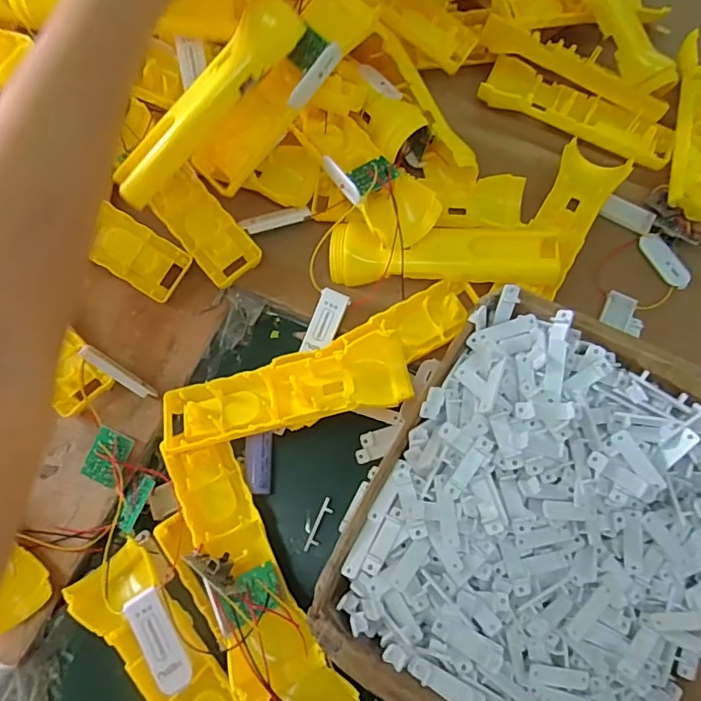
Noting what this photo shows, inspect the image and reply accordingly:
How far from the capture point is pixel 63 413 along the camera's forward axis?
365 mm

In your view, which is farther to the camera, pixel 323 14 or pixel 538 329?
pixel 323 14

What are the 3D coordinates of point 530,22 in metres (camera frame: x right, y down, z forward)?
(0.151, -0.275, 0.437)

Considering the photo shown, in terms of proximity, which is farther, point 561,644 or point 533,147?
point 533,147

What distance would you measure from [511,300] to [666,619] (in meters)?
0.19

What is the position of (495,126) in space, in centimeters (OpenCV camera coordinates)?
(12.7, -19.6, 45.6)

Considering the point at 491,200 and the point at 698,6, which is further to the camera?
the point at 698,6

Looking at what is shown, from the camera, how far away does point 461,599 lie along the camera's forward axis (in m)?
0.27

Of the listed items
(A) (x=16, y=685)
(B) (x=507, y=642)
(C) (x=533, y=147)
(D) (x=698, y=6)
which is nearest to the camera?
(B) (x=507, y=642)

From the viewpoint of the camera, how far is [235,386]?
13.86 inches

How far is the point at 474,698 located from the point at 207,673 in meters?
0.16

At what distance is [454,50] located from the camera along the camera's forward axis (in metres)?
0.43

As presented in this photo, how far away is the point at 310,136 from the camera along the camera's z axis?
0.41m

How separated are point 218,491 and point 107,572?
0.279 ft

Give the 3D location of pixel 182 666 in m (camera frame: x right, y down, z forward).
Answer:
(-0.095, 0.179, 0.296)

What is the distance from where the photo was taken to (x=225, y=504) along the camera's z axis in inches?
13.32

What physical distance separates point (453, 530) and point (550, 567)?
0.07 m

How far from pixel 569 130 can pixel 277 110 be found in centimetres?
24.2

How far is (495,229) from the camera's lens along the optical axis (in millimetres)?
386

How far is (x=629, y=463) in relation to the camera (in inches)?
11.14

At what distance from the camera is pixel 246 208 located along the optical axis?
0.41m

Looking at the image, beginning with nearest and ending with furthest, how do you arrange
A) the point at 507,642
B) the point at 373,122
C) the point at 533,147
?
1. the point at 507,642
2. the point at 373,122
3. the point at 533,147

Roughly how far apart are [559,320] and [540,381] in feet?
0.12
